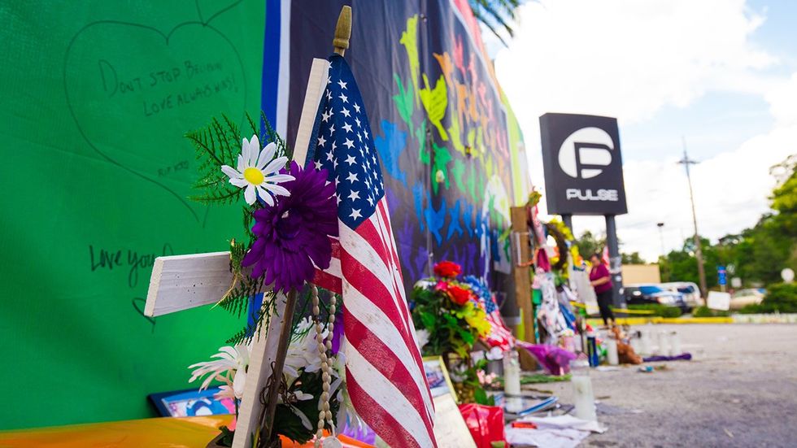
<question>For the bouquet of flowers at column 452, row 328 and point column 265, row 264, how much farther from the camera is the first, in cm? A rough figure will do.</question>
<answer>It's 72 cm farther away.</answer>
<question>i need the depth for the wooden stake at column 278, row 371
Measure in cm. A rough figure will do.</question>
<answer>Approximately 82 cm.</answer>
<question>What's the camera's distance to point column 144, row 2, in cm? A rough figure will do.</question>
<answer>The camera is 103 cm from point column 144, row 2.</answer>
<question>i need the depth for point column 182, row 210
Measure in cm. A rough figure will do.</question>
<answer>Maybe 105 cm.</answer>
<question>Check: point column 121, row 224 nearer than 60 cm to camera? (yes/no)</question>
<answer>No.</answer>
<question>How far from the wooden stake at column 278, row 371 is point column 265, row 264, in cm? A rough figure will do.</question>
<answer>Close to 15 cm.</answer>
